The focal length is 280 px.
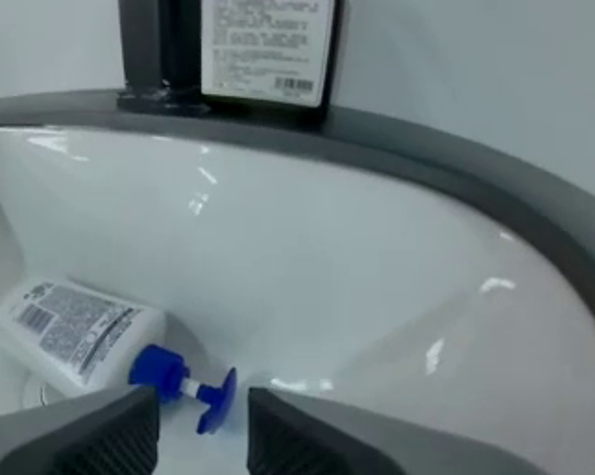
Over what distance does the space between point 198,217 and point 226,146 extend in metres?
0.04

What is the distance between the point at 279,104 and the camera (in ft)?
0.43

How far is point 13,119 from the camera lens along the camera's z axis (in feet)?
0.45

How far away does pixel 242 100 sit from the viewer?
13.2 cm

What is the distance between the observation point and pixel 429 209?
127 millimetres

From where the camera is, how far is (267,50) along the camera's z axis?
11.6cm

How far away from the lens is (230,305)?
15.2 centimetres

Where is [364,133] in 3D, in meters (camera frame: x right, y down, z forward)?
(0.035, -0.051, 0.140)

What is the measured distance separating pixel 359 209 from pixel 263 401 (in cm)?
9.0

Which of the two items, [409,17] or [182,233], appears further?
[409,17]

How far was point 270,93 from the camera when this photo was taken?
0.13 metres

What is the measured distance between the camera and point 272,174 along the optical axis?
0.433 feet

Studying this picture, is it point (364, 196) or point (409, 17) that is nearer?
point (364, 196)

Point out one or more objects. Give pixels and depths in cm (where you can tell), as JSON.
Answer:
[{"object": "white bottle", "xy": [80, 329]}, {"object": "blue pump", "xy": [189, 385]}, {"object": "brown soap dispenser", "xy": [272, 32], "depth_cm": 11.1}]

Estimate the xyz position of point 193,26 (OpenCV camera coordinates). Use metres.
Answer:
(-0.053, -0.128, 0.137)

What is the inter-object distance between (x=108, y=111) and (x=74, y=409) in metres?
0.15

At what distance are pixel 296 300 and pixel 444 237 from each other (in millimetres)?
75

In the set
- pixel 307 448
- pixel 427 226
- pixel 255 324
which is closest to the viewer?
pixel 307 448
